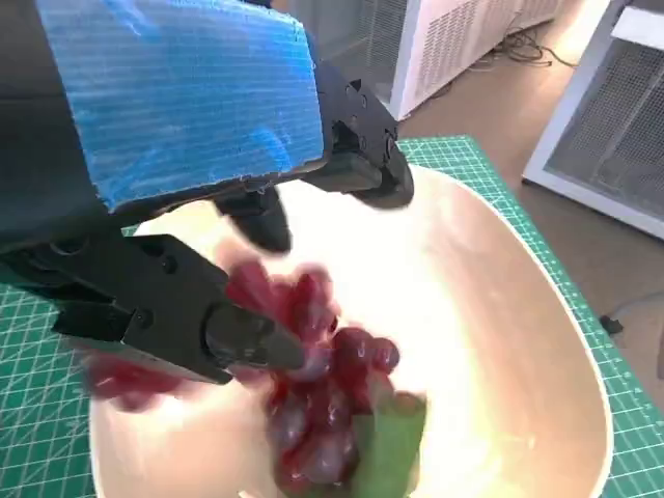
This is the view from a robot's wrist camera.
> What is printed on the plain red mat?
The mat is green, with white grid lines.
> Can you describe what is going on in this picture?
A black gripper with blue tape on it is reaching over a pale, round dish that holds red grapes and something flat and green. The dish sits on a green mat with a grid of white lines. Behind it are a brownish floor, some cables and white-framed panels with mesh.
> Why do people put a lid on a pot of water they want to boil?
It traps heat, so the water boils sooner.
> How much extra depth does the spot at pixel (591, 85) have over the spot at pixel (263, 407)? Answer in cm. A rough figure will do. Answer in JSON.
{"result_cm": 106}
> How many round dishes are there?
There is one round dish.
